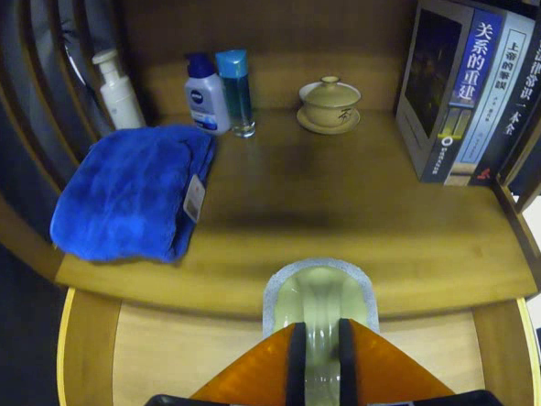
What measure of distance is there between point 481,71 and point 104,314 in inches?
22.17

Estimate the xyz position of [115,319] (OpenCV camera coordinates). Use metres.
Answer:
(-0.239, 0.191, 0.372)

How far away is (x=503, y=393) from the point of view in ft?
0.652

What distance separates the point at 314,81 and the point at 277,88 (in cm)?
6.2

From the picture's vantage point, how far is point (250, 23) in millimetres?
372

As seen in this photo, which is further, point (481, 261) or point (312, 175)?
point (312, 175)

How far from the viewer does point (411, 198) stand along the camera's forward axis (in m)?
0.330

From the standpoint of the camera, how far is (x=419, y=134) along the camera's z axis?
0.343 m

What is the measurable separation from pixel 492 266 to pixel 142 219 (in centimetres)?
36.4

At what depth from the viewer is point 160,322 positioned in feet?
1.234

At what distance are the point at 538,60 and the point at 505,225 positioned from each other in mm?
229

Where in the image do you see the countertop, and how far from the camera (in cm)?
(368, 234), 30.2 cm

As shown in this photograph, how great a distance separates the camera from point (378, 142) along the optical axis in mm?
411

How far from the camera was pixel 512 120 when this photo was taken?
0.787 feet

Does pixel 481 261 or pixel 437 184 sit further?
pixel 437 184

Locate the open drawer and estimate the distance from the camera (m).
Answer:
[167, 354], 0.340 m

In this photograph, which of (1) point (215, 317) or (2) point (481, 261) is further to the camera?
(1) point (215, 317)

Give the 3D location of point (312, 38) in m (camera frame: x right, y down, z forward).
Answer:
(0.051, -0.283, 0.383)

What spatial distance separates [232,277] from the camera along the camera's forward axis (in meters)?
0.286
